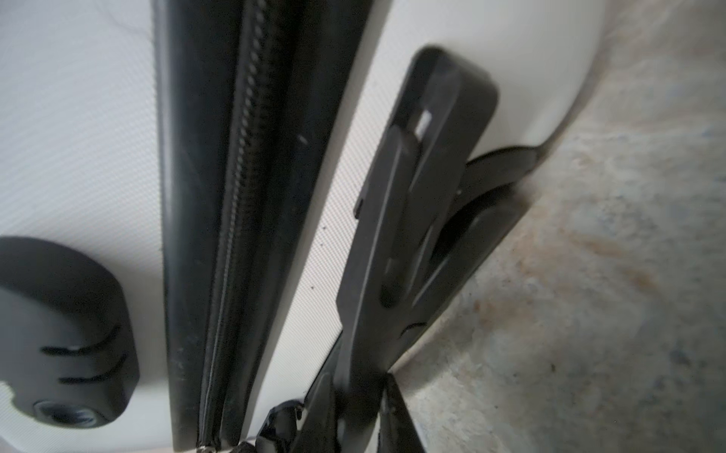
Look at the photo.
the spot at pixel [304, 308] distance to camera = 10.9 cm
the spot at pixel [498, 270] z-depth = 11.1 cm
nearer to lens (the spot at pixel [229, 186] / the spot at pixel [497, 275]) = The spot at pixel [229, 186]
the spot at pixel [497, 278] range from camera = 11.2 cm
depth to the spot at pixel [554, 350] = 8.7 cm
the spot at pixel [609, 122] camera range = 8.3 cm
